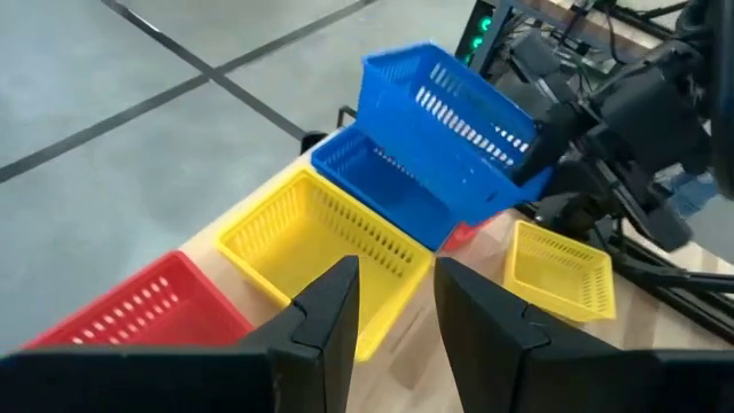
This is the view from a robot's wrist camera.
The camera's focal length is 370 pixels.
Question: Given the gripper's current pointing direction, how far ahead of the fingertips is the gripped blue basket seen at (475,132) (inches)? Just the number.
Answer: 12.0

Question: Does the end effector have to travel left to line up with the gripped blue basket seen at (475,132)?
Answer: no

